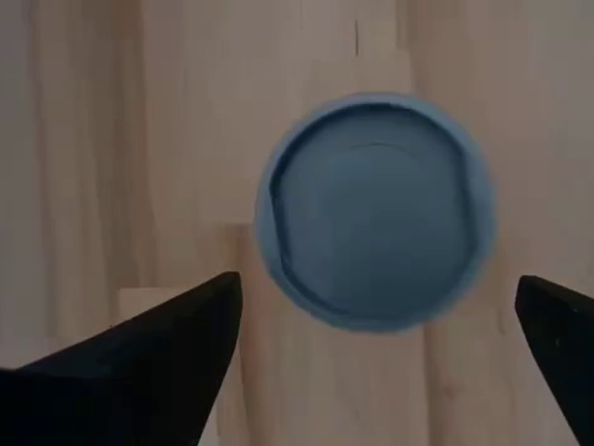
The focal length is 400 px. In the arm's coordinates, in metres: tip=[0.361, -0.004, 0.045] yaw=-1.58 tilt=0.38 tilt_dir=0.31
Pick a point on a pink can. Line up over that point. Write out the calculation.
Pink can: at (376, 212)
Spot straight below the gripper: (390, 293)
Error right in the image ≈ -0.003 m
Error up in the image ≈ 0.023 m
Image right, in the arm's axes = (cos(yaw), sin(yaw)) = (cos(-1.58), sin(-1.58)) = (-0.009, -1.000)
Image up, in the arm's axes = (-sin(yaw), cos(yaw)) = (1.000, -0.009)
Move = error right × image right + error up × image up = -0.003 × (-0.009, -1.000) + 0.023 × (1.000, -0.009) = (0.023, 0.003) m
New position = tip + move = (0.361, -0.004) + (0.023, 0.003) = (0.384, -0.001) m
Length of the move = √(0.023² + 0.003²) = 0.023 m
Lined up before moving (within 0.02 m)? 0.023 ≥ 0.02, so no
